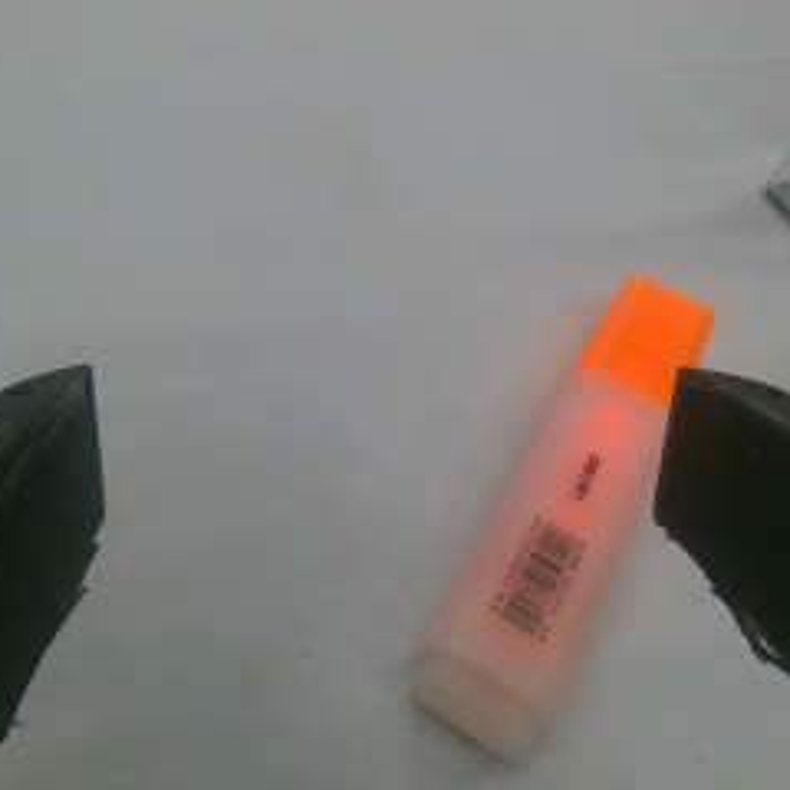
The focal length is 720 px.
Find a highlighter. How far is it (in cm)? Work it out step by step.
Pixel: (571, 531)
Opposite edges: (510, 486), (622, 542)
Size in the image = sqrt((622 - 510)**2 + (542 - 486)**2) = 125 px
Physical size ~ 2.3 cm
Distance from the camera = focal length * physical size / size in the image = 720 * 2.3 / 125 = 13.2 cm
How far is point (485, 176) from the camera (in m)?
0.23
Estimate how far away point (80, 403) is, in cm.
9.1
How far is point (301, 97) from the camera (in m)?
0.24
